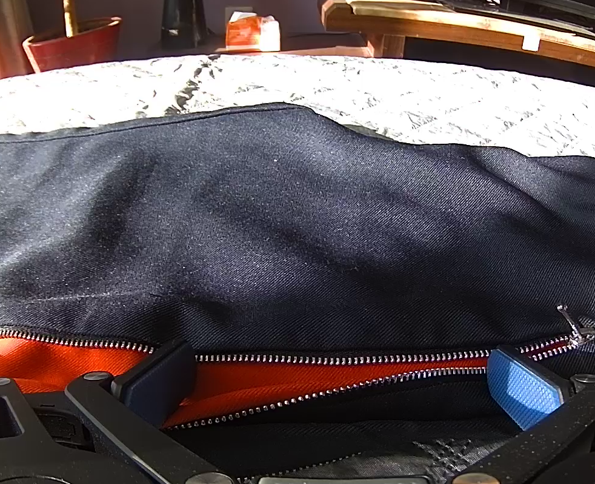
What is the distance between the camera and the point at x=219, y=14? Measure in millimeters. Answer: 1176 mm.
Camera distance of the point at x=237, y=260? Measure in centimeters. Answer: 19.7 cm.
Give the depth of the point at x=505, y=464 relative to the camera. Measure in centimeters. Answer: 5.7 cm.
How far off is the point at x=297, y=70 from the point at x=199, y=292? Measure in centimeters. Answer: 31.4 cm.
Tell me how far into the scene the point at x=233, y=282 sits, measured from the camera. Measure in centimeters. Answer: 18.6 cm.
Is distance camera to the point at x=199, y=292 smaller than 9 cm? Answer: Nope.
